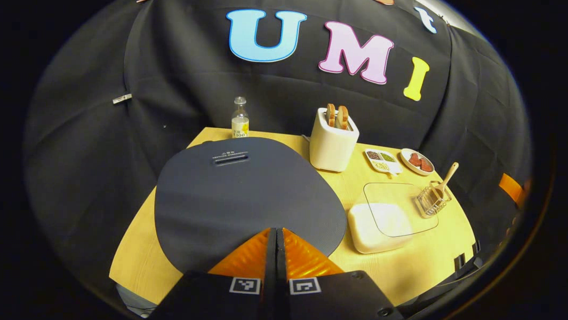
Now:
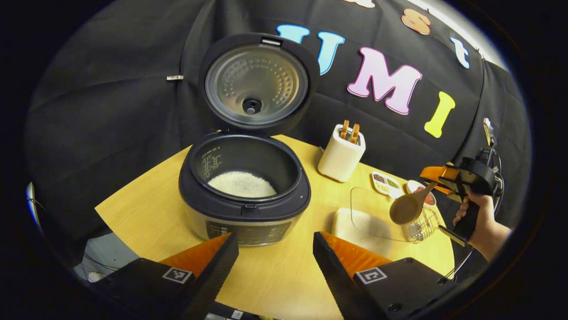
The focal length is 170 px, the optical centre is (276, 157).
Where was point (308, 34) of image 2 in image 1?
[264, 16]
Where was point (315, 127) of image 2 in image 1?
[292, 115]
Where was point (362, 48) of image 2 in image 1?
[328, 23]
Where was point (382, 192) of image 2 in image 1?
[381, 170]
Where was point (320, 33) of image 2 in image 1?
[278, 13]
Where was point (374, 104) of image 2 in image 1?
[350, 79]
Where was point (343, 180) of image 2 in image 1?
[341, 170]
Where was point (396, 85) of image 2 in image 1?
[369, 56]
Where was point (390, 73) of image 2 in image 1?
[361, 45]
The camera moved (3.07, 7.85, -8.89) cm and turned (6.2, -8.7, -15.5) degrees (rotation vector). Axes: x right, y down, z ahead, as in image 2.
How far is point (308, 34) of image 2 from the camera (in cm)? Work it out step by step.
Match in image 1: (264, 16)
Lens distortion: too large to triangulate
Depth: about 60.5 cm
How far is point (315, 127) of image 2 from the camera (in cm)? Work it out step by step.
Match in image 1: (292, 115)
Lens distortion: too large to triangulate
Depth: about 81.0 cm
